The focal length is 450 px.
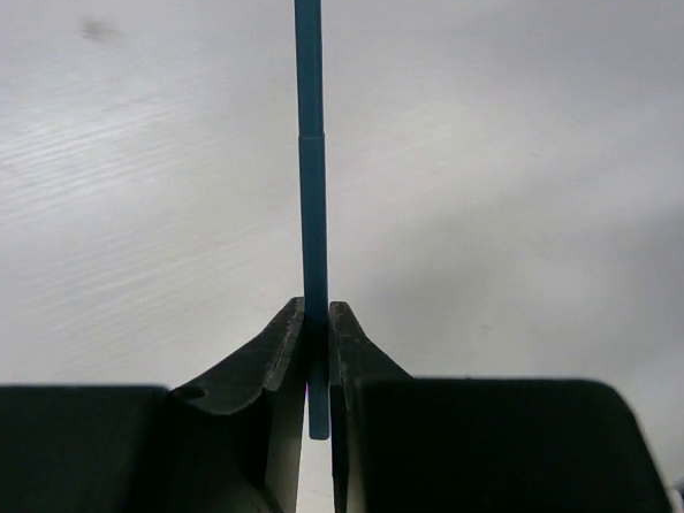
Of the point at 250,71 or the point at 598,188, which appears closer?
the point at 250,71

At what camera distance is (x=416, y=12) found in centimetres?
26.9

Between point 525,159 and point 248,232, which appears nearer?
point 248,232

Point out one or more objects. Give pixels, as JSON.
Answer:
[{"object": "slim blue utensil", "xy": [309, 147]}]

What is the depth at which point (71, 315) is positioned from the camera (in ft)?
0.833

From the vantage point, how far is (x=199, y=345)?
270 mm

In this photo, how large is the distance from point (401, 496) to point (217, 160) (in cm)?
25.1

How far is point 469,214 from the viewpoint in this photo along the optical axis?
0.292 m

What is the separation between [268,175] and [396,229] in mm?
86

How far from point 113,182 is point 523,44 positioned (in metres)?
0.262

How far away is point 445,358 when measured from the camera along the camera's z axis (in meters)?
0.303

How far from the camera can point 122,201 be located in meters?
0.251

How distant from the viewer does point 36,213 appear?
0.798 feet

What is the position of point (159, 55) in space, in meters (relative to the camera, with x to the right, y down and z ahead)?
(-0.100, -0.111, 0.245)

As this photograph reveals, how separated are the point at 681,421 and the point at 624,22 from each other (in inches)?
11.73

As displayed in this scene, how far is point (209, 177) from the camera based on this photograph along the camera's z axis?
0.848ft

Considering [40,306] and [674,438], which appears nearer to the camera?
[40,306]

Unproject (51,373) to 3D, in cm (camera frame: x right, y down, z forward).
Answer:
(-16.9, 6.8, 25.6)
